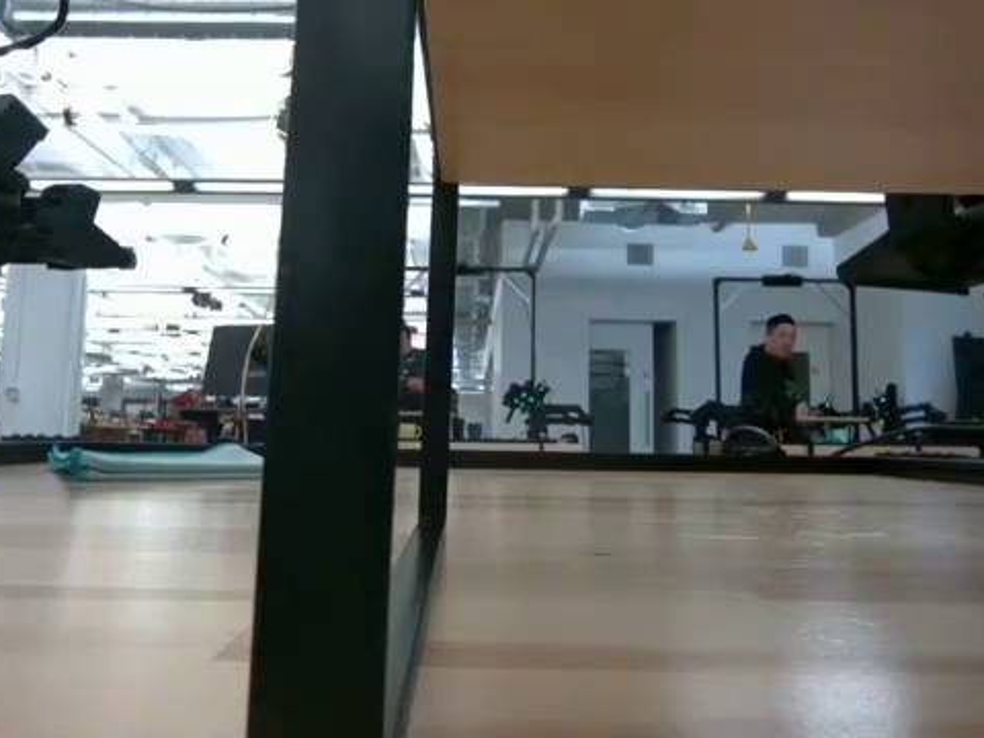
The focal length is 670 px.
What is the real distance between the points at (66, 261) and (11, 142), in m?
0.105
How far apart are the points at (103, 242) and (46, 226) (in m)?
0.082
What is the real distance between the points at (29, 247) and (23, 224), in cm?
1.9
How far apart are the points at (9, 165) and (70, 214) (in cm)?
7.8
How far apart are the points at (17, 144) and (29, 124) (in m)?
0.019
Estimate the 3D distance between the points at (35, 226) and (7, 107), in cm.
9.6
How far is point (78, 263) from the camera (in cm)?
46.7
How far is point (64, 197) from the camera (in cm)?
45.5
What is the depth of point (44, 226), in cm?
45.3
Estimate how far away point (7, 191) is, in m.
0.483
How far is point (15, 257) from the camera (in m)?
0.550
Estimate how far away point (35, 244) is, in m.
0.454
